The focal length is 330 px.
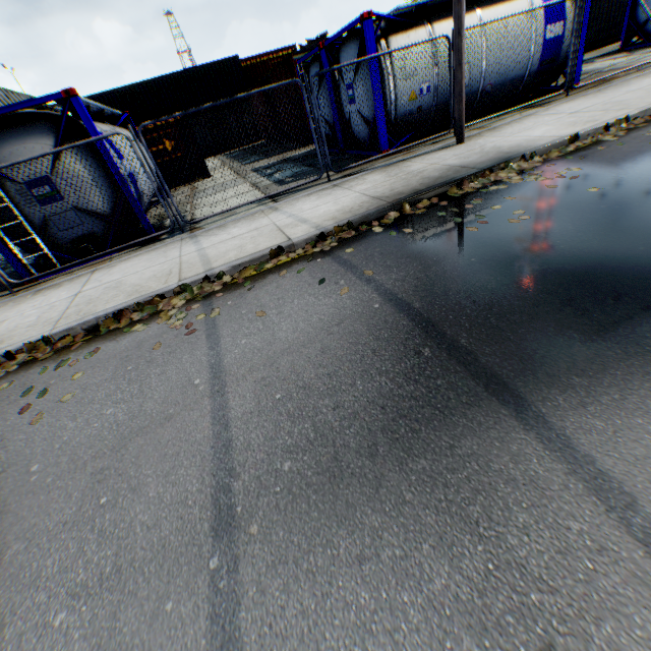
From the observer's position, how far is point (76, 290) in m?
6.03

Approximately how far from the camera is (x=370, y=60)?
7902mm

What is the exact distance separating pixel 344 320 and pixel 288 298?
1020 millimetres

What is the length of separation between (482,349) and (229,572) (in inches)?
89.5

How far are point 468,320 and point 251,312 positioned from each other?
2.48 metres

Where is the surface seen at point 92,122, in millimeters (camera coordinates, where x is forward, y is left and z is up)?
(6449, 4625, 4021)

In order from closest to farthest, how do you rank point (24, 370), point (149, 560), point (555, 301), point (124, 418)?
1. point (149, 560)
2. point (555, 301)
3. point (124, 418)
4. point (24, 370)

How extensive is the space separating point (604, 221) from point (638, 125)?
4515 millimetres

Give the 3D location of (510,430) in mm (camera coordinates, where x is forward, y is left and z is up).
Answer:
(2004, -1137, -648)

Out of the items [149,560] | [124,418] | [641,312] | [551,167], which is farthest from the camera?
[551,167]

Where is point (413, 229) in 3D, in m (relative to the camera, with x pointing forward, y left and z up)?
(4.91, -1.33, 1.45)

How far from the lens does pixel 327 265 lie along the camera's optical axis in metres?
4.62

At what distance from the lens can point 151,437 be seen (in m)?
2.73

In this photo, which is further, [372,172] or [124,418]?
[372,172]

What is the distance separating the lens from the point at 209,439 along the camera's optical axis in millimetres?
2555

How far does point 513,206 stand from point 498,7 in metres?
7.94

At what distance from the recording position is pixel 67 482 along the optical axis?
256cm

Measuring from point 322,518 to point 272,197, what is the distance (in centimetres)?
791

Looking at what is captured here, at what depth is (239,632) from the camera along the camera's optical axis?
1.54 meters

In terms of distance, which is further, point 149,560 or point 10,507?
point 10,507

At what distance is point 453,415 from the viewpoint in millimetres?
2189

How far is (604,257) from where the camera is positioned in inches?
125

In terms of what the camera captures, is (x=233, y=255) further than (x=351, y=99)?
No
